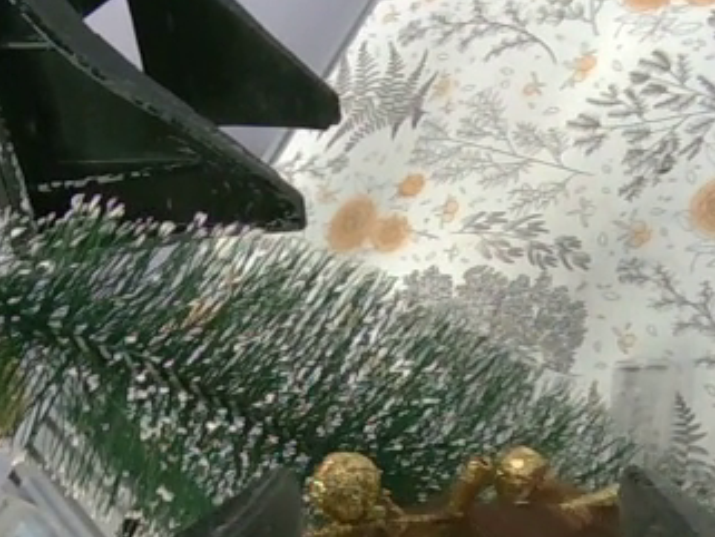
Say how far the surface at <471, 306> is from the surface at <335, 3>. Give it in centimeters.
39.0 centimeters.
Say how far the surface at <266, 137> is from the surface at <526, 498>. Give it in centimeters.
63.7 centimeters.
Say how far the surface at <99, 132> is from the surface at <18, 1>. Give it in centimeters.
4.0 centimeters.
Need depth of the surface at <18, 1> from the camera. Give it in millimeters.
245 millimeters.
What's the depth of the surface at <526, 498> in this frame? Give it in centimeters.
16.9 centimeters.
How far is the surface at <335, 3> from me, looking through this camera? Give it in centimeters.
83.6 centimeters.
